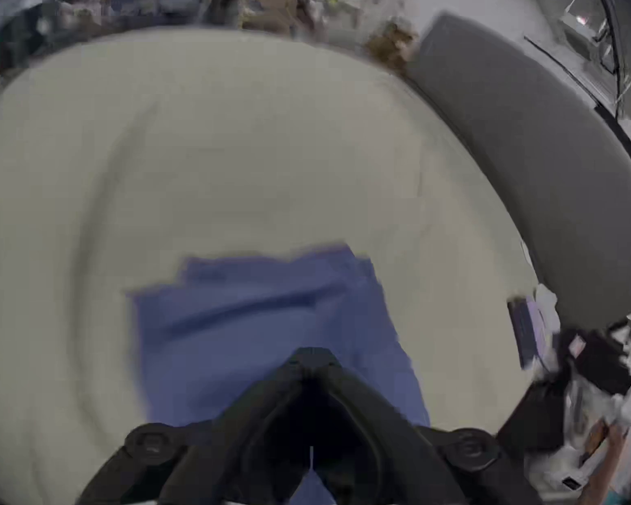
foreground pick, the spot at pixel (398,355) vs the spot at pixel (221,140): The spot at pixel (398,355).
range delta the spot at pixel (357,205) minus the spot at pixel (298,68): -200 mm.
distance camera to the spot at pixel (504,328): 328 mm.
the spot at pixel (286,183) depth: 291 mm.
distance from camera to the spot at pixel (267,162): 298 mm.
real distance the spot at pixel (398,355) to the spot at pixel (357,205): 202 mm.
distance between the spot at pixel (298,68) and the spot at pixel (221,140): 428 mm.
